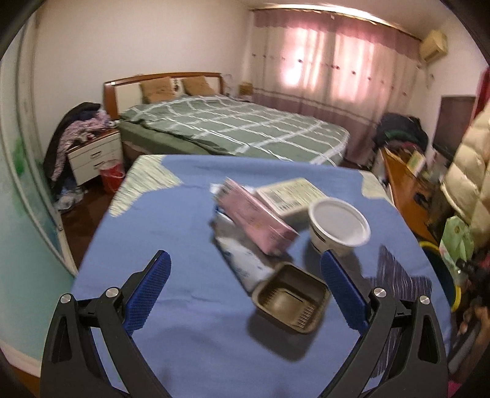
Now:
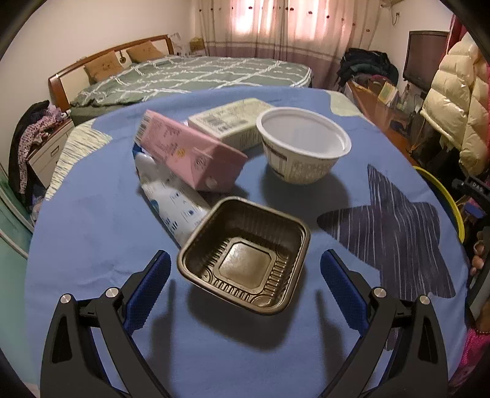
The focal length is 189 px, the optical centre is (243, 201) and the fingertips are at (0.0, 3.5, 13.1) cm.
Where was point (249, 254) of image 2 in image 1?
[290, 300]
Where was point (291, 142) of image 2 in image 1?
[330, 230]
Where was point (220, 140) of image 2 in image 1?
[284, 221]
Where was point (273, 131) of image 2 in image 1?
[319, 219]
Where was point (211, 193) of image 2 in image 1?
[272, 256]
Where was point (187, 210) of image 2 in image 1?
[257, 266]
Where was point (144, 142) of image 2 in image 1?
[225, 205]
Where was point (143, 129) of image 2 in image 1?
[224, 194]
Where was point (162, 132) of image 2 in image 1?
[243, 204]
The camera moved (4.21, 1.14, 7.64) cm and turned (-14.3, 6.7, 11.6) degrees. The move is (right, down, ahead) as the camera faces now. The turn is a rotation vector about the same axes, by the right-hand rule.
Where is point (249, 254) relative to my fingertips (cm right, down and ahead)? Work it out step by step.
Match in image 1: (290, 300)
Lens distortion: too large to triangulate
Estimated depth ≈ 13.2 cm
Right of the camera = (x - centre x) * depth / focal length = (249 - 243) * 13.2 / 189 = 0.4 cm
Down from the camera = (y - centre y) * depth / focal length = (254 - 201) * 13.2 / 189 = 3.7 cm
From the fingertips = (right, down, depth) - fingertips = (0.4, 3.7, 13.2) - (0.0, 3.5, 13.1) = (0.4, 0.2, 0.1) cm
Would closing now pinch that exact spot? yes
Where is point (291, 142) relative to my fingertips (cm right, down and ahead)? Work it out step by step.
Match in image 1: (330, 230)
Lens distortion: too large to triangulate
Estimated depth ≈ 19.8 cm
Right of the camera ≈ 5.4 cm
Down from the camera ≈ -6.6 cm
From the fingertips = (right, down, depth) - fingertips = (5.4, -6.6, 19.8) - (0.0, 3.5, 13.1) = (5.4, -10.1, 6.7) cm
Would closing now pinch that exact spot? no
